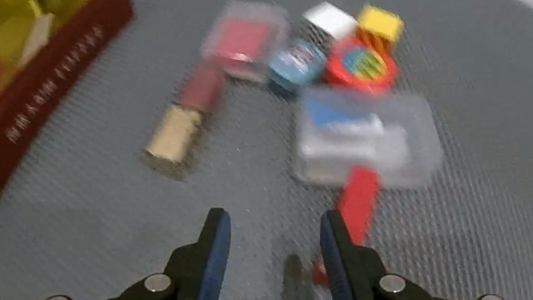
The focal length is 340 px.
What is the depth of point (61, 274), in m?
0.18
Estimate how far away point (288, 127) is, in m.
0.24
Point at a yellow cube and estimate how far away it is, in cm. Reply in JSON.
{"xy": [379, 26], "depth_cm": 26.2}
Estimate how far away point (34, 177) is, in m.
0.21
